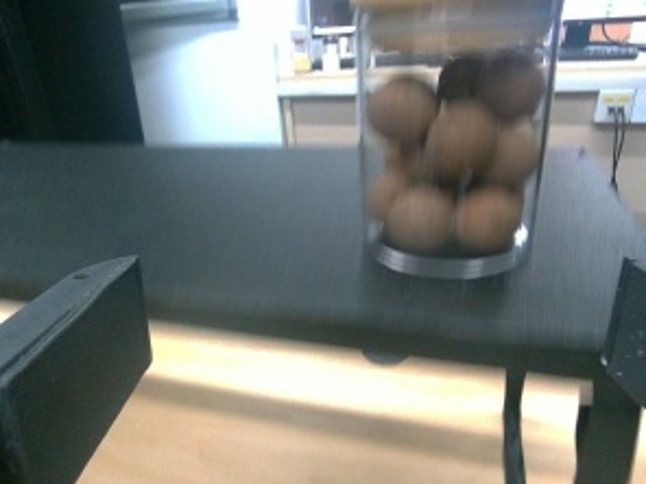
(1) How far does the jar near (455, 142) lie from the point of view of this shot, in cm? It may not be in the frame, in which case answer 'NOT_FOUND'.
Solution: 14.9
(2) Can you measure the spot at (286, 365) to the spot at (527, 328), in cm?
Solution: 34.4
(3) Compute the depth of the spot at (27, 18) in camera coordinates. Report lengths in cm.
Solution: 137.9
